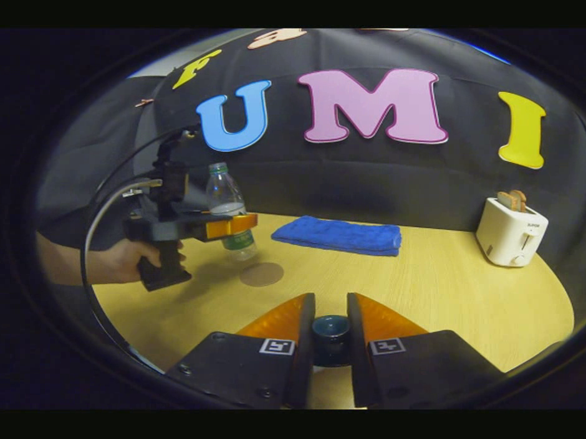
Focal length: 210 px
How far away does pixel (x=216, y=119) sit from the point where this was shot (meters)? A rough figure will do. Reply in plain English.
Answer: Along the camera's viewing axis, pixel (x=216, y=119) is 0.60 m out.
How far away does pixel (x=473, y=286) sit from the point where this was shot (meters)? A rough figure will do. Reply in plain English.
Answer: Along the camera's viewing axis, pixel (x=473, y=286) is 0.25 m out.
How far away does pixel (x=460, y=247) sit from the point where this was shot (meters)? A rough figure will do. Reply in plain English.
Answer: Along the camera's viewing axis, pixel (x=460, y=247) is 0.39 m out.
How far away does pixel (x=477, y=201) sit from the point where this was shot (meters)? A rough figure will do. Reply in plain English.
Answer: Along the camera's viewing axis, pixel (x=477, y=201) is 0.38 m out.
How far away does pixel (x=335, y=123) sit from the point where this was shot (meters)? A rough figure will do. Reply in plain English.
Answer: Along the camera's viewing axis, pixel (x=335, y=123) is 0.47 m out.
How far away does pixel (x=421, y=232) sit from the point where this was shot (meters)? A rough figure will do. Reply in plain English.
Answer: Along the camera's viewing axis, pixel (x=421, y=232) is 0.50 m out.
